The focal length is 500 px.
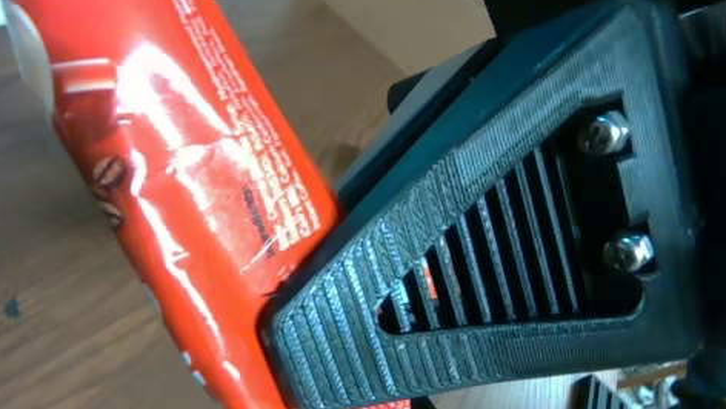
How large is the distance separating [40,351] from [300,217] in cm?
35.3

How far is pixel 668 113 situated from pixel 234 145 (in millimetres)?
70

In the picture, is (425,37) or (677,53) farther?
(425,37)

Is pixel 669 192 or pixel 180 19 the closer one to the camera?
pixel 180 19

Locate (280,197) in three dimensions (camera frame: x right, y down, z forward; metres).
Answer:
(-0.011, -0.001, 0.067)

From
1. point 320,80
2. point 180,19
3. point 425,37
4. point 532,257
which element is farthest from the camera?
point 425,37

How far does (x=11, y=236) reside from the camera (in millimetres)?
371

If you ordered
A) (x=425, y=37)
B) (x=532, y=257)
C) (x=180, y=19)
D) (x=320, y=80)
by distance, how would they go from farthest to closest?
(x=425, y=37) → (x=320, y=80) → (x=532, y=257) → (x=180, y=19)

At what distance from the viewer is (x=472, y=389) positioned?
1.718 feet

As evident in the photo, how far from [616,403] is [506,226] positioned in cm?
66.0

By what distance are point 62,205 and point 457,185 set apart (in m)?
0.430

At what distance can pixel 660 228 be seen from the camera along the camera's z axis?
87mm

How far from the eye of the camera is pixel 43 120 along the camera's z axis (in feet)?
1.491

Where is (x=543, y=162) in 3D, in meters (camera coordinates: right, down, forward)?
(0.030, -0.007, 0.085)

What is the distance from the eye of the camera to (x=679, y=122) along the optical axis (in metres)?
0.086

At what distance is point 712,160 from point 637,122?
18 millimetres

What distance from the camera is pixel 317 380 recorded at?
0.214 ft

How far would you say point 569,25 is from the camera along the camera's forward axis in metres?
0.083

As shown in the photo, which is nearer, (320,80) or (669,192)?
(669,192)

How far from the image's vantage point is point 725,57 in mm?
89

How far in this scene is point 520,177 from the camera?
0.082 metres

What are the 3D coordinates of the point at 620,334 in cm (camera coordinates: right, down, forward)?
(4.4, 2.2, 8.5)

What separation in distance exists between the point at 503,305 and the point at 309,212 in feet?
0.120
